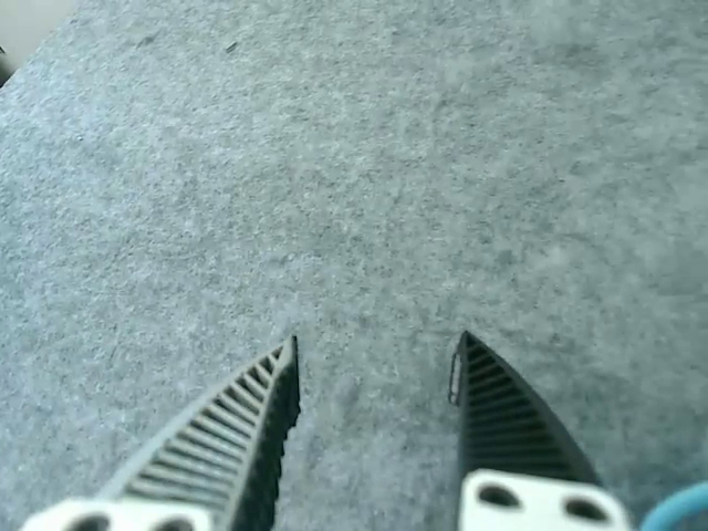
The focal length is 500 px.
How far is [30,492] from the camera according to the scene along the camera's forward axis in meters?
0.174

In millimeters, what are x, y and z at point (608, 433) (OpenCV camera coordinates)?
(76, 48, 145)

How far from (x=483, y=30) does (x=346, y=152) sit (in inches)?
3.04

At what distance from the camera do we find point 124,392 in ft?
0.591

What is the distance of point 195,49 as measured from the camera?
0.245 meters

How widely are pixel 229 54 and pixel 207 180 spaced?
2.74 inches

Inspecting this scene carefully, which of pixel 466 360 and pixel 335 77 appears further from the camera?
pixel 335 77

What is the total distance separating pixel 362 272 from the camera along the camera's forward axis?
0.177 m

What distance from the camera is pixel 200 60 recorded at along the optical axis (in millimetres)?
240

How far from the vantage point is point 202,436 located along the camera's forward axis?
0.305 ft

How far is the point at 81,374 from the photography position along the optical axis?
18.6 cm

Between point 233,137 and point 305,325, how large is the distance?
0.093 meters

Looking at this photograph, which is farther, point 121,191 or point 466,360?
point 121,191

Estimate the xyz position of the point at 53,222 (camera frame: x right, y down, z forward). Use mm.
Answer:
(-127, -19, 219)

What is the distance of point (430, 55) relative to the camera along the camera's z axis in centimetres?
20.8

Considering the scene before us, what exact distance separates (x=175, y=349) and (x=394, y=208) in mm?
95

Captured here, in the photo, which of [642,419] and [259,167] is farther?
[259,167]

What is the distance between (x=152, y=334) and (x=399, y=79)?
5.53 inches

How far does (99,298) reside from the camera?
0.649 feet

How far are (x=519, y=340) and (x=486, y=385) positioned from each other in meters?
0.061

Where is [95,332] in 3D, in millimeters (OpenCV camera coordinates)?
(-96, 25, 192)
